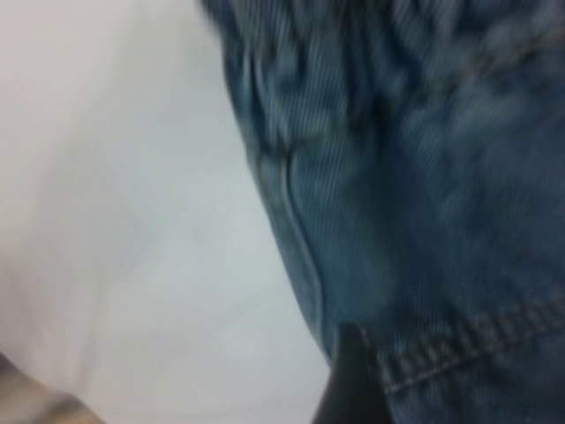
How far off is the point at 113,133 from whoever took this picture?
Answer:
0.242 m.
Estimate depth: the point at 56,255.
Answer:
0.292 m.
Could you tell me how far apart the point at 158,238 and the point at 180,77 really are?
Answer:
0.076 m.
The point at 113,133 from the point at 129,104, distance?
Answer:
0.018 m.
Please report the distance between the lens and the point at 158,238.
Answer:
0.249 m.
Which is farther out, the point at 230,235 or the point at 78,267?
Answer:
The point at 78,267.
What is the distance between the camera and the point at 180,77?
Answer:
0.214 m.
